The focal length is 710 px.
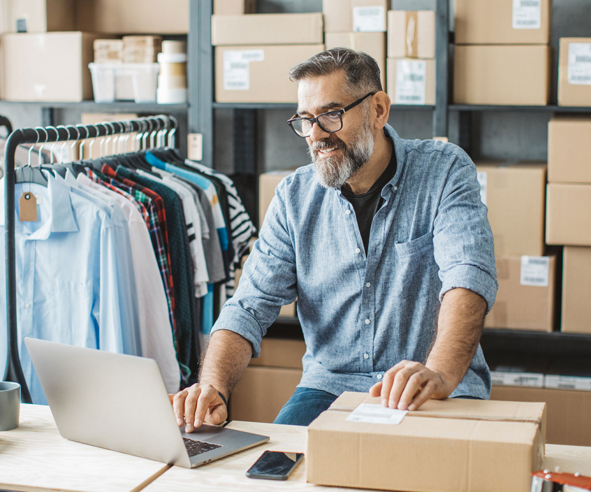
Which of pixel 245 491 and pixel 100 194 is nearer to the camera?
pixel 245 491

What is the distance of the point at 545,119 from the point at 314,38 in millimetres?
1060

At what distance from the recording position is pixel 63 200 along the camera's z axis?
75.5 inches

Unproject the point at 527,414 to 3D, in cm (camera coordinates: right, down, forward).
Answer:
(36, 26, 110)

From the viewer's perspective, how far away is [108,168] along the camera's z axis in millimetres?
2281

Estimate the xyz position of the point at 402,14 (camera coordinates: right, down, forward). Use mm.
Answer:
(382, -828, 2547)

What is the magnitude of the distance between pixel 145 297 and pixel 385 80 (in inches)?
47.9

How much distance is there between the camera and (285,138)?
3.28m

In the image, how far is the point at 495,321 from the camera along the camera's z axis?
262 centimetres

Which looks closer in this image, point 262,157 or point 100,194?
point 100,194

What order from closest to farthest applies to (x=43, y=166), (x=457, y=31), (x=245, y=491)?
(x=245, y=491)
(x=43, y=166)
(x=457, y=31)

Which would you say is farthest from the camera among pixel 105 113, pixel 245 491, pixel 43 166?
pixel 105 113

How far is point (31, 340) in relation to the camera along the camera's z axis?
118 centimetres

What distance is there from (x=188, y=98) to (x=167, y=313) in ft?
3.71

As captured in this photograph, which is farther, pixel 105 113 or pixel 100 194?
pixel 105 113

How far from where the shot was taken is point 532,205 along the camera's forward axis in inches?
99.0

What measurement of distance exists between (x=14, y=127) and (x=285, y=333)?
173 centimetres

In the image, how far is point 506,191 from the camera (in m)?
2.53

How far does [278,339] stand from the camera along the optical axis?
2867 mm

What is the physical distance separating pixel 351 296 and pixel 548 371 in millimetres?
1318

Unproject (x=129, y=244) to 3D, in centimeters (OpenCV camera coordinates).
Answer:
(-48, 0, 207)

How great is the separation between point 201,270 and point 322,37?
989mm

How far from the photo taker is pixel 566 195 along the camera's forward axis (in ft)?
8.03
